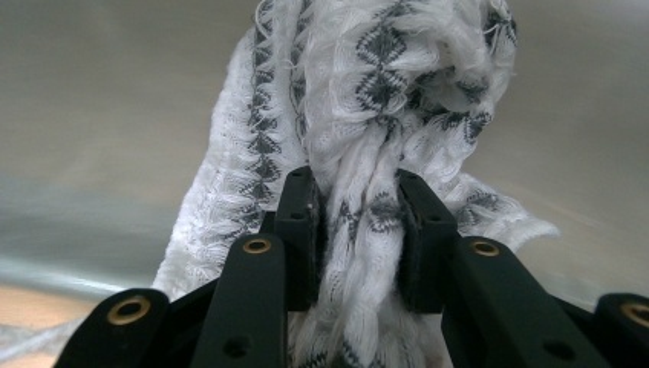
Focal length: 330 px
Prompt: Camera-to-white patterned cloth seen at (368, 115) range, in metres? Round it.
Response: Approx. 0.09 m.

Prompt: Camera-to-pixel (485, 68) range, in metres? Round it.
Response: Approx. 0.09 m.

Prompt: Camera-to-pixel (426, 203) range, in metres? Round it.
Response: Approx. 0.08 m.

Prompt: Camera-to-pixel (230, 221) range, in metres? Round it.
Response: Approx. 0.10 m.

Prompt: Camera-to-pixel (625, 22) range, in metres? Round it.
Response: Approx. 0.18 m.

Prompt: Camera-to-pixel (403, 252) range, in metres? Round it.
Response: Approx. 0.08 m.

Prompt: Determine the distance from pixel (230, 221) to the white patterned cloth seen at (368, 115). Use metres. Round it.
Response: Approx. 0.05 m.

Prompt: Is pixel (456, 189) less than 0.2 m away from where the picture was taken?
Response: Yep.

